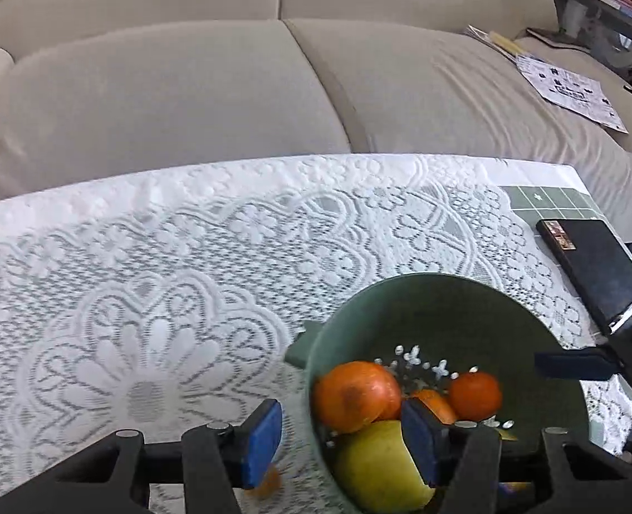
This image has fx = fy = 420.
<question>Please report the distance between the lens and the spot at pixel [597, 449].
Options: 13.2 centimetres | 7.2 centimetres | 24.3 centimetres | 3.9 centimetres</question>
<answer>7.2 centimetres</answer>
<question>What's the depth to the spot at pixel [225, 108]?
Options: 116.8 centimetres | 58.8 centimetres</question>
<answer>58.8 centimetres</answer>
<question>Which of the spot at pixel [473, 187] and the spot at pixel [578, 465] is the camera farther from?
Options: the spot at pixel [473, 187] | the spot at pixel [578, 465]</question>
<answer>the spot at pixel [473, 187]</answer>
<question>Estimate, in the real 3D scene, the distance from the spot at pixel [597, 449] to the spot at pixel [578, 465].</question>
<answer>0.6 centimetres</answer>
